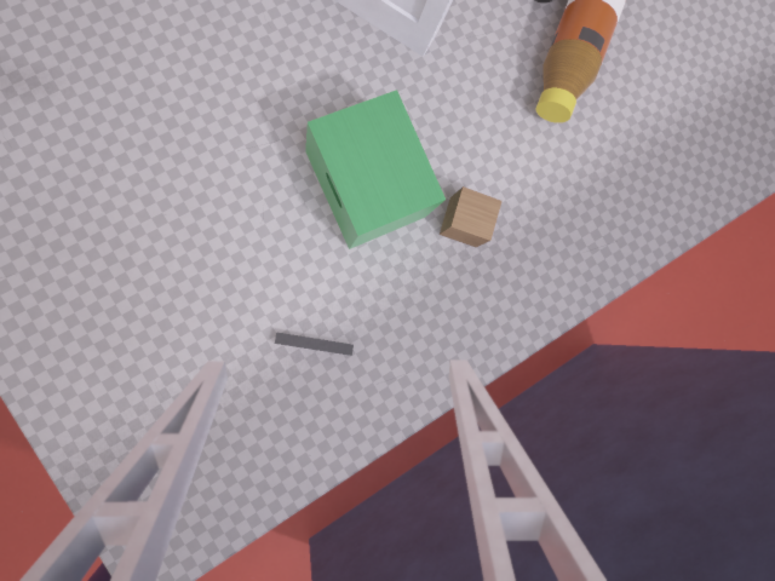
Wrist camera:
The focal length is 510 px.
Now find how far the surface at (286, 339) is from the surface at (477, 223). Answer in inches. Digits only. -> 6.9
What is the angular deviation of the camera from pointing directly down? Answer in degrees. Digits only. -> 11
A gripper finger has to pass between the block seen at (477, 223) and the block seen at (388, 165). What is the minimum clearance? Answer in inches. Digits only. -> 0.6
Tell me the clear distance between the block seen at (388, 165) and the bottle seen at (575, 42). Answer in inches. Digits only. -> 4.8
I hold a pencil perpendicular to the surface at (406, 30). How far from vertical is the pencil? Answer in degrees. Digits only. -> 90
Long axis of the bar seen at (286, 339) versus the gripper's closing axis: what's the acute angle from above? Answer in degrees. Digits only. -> 9
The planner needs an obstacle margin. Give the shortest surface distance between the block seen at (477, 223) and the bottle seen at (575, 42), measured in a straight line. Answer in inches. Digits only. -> 3.7
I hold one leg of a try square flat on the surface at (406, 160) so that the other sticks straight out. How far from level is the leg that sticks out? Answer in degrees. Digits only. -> 90
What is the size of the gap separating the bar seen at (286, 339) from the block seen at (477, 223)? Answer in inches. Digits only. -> 4.6
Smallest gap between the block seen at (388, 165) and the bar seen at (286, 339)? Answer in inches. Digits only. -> 3.0
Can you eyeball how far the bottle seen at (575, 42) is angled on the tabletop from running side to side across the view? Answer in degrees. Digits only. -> 67
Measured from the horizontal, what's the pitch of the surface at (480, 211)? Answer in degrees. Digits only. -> 0
